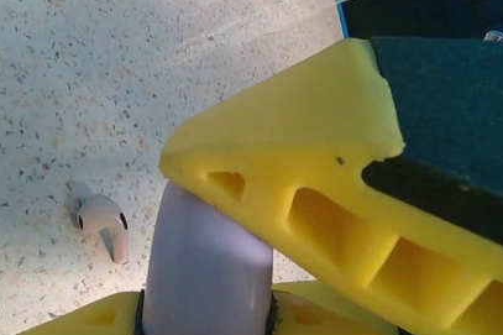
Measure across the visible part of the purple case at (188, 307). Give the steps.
True size ~ 1.9 cm
Edges: (143, 301), (267, 318)
Size in the image = sqrt((267 - 143)**2 + (318 - 301)**2) = 125 px
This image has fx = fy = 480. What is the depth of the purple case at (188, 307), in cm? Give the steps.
Depth = focal length * true size / size in the image = 480 * 1.9 / 125 = 7.3 cm
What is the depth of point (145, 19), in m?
0.266
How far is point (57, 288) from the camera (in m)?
0.173
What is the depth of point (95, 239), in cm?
19.5
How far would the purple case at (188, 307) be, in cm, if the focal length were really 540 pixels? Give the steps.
Depth = focal length * true size / size in the image = 540 * 1.9 / 125 = 8.2 cm
